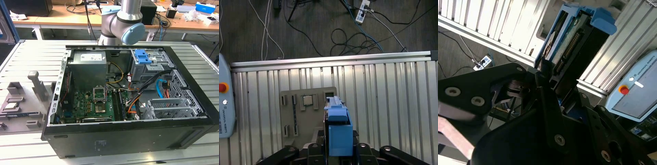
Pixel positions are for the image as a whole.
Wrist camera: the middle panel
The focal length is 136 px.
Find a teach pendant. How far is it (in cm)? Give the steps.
Position in the image: (224, 110)
Opposite edges: (227, 64), (227, 137)
Size in the image = 137 - 64 = 73 px
Physical size ≈ 25.3 cm
Depth = focal length * physical size / size in the image = 136 * 25.3 / 73 = 47.1 cm
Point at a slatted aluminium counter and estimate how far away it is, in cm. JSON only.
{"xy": [390, 102], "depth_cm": 51.2}
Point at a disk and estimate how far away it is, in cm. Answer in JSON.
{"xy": [339, 132], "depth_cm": 11.6}
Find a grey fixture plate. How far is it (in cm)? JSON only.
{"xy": [293, 116], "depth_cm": 49.2}
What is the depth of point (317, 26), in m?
1.36
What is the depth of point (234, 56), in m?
1.34
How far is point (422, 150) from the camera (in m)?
0.51
